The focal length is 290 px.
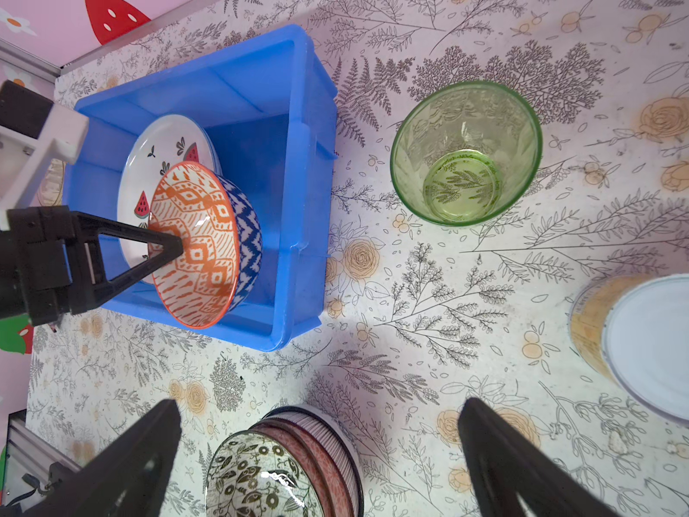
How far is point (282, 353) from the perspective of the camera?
1.089 ft

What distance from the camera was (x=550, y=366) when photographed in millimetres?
241

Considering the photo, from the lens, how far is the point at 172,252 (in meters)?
0.240

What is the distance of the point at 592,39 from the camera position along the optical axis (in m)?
0.238

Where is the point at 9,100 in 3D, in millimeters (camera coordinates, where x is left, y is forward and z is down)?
(216, 166, -96)

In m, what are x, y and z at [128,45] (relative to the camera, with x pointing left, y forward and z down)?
(0.389, 0.479, -0.359)

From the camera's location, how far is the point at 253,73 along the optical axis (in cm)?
26.3

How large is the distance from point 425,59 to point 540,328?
0.807 feet

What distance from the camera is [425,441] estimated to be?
0.890ft

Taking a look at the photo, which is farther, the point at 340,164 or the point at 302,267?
the point at 340,164

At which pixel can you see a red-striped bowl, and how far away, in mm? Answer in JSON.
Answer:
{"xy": [330, 448], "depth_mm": 227}

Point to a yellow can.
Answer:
[671,349]

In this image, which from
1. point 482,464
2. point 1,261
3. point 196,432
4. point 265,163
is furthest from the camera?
point 196,432

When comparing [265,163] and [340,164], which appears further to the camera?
[265,163]

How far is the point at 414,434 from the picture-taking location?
27.6cm

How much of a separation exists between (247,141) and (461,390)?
13.59 inches

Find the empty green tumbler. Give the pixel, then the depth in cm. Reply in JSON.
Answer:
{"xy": [465, 151], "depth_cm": 26.6}

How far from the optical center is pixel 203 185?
219 mm

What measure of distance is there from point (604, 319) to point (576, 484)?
153 mm

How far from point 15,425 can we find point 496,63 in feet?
3.369
